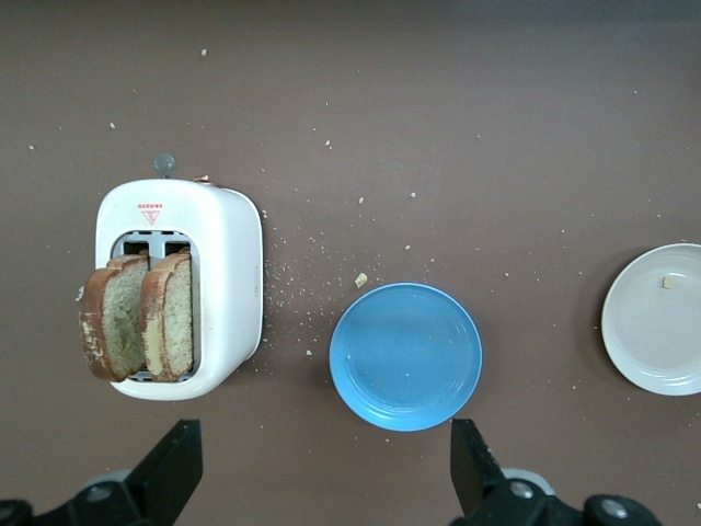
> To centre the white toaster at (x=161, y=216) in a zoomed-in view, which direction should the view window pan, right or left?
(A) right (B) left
B
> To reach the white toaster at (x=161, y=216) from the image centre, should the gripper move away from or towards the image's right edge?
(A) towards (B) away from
B
